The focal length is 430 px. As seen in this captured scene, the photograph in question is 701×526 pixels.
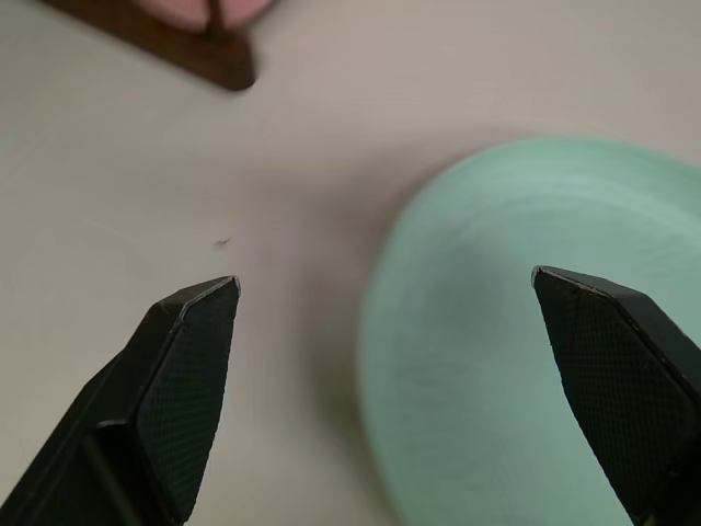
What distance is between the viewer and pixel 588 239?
186mm

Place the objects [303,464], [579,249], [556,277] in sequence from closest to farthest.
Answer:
1. [556,277]
2. [303,464]
3. [579,249]

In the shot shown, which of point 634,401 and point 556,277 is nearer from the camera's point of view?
point 634,401

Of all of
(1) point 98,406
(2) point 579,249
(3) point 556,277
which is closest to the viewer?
(1) point 98,406

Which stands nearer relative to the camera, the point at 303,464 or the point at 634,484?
the point at 634,484

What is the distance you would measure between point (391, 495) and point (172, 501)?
3.43 inches

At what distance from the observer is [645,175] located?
0.667ft

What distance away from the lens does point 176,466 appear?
2.61 inches

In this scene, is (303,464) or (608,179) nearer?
(303,464)

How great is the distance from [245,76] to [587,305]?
0.599 ft

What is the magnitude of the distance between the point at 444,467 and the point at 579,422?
0.065 m

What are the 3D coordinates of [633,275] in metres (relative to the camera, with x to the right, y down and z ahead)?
(0.122, 0.005, 0.181)

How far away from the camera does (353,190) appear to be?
0.608 ft

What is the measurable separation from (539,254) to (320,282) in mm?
91

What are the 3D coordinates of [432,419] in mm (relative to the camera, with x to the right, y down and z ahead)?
(29, 52, 143)

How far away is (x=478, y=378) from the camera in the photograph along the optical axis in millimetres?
148

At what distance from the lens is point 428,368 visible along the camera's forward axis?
0.150 meters

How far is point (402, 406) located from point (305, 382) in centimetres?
3.4

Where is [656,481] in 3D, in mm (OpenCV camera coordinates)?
(46, 32, 63)

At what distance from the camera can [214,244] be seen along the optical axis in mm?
172

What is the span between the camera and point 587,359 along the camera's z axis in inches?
3.19

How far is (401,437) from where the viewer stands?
141 mm

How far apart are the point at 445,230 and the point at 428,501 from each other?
9.9 cm
